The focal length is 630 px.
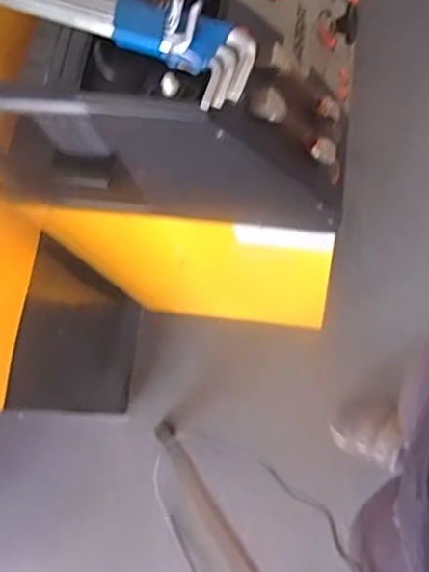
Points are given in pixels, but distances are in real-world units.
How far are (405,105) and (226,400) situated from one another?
69.6cm

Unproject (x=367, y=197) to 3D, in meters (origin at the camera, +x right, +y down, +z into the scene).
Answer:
(0.326, -0.189, 1.295)

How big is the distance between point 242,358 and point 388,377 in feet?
1.01

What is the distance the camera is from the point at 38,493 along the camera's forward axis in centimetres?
143.9

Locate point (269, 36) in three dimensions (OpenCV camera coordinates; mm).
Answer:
(45, -205, 489)

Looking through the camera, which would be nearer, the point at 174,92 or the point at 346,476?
the point at 174,92

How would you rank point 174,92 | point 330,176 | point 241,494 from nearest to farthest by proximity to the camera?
point 174,92 → point 330,176 → point 241,494

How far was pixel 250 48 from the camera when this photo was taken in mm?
412

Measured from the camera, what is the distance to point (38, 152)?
0.66 meters

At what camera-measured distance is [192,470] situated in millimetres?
1188

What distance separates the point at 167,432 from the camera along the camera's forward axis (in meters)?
1.29

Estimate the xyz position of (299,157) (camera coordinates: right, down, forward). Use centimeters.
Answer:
(7.3, -11.1, 52.6)

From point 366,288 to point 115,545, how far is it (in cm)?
74.1

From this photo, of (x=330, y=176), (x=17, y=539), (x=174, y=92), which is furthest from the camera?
(x=17, y=539)

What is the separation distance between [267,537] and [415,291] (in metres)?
0.55

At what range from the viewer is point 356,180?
1.28m

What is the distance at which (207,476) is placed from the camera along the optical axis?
1190mm

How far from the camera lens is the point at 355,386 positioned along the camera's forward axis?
51.35 inches

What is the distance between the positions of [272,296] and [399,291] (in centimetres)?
28.2

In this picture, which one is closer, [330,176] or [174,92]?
[174,92]

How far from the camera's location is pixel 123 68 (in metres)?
0.45

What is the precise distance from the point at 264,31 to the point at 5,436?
1.17 metres

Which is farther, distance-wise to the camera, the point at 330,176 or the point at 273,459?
the point at 273,459
